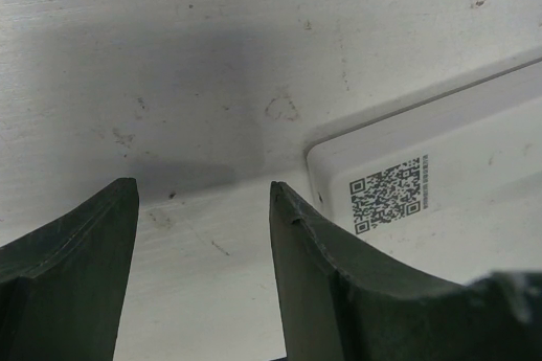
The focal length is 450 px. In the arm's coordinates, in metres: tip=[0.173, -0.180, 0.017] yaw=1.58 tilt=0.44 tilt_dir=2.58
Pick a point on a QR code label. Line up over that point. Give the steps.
QR code label: at (388, 194)
Spot straight below the gripper: (196, 171)
Offset right in the picture ≈ 0.062 m
Offset up in the picture ≈ -0.004 m
Picture right, in the arm's axes = (cos(yaw), sin(yaw)) = (cos(1.58), sin(1.58)) = (-0.009, 1.000)
Picture up, in the arm's axes = (-sin(yaw), cos(yaw)) = (-1.000, -0.009)
Move = offset right × picture right + offset up × picture up = 0.062 × (-0.009, 1.000) + (-0.004) × (-1.000, -0.009) = (0.003, 0.062) m
Target = tip + move = (0.173, -0.180) + (0.003, 0.062) = (0.176, -0.118) m
Length of the move = √(0.003² + 0.062²) = 0.062 m
Lined up to begin with (within 0.02 m)? 0.062 ≥ 0.02, so no
